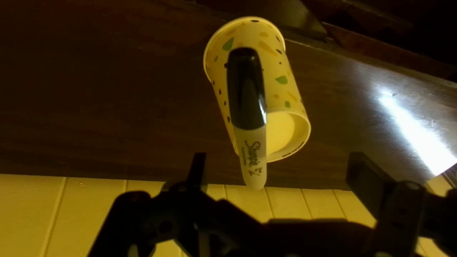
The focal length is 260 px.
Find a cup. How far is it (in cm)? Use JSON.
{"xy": [272, 84], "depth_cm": 19.0}
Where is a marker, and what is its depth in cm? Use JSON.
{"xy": [247, 114], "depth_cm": 15.2}
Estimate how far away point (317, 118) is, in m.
0.359
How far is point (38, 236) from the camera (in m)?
0.315
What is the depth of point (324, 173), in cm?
47.8
